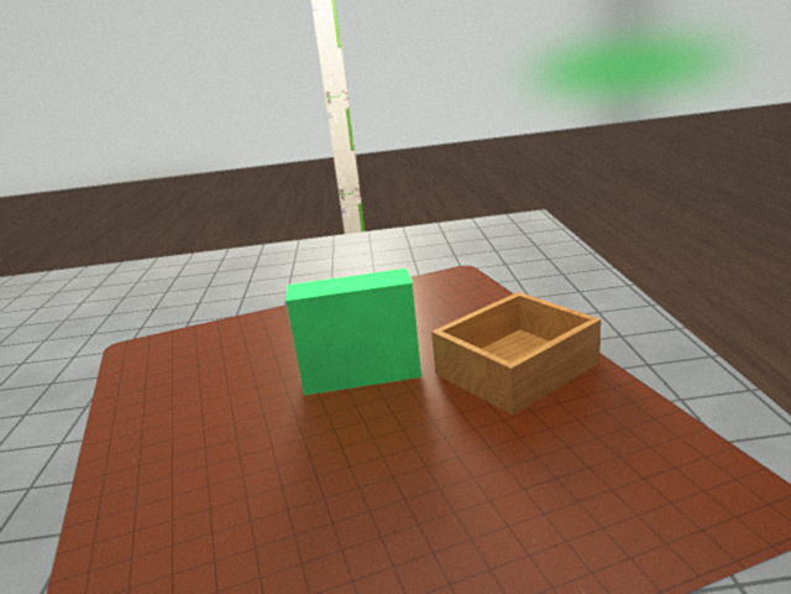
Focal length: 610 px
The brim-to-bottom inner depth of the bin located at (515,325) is 2.4 centimetres.
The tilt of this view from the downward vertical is 67 degrees.
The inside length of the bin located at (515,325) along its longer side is 6.5 centimetres.
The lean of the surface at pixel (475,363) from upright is 0 degrees.
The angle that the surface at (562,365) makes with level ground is 90 degrees.
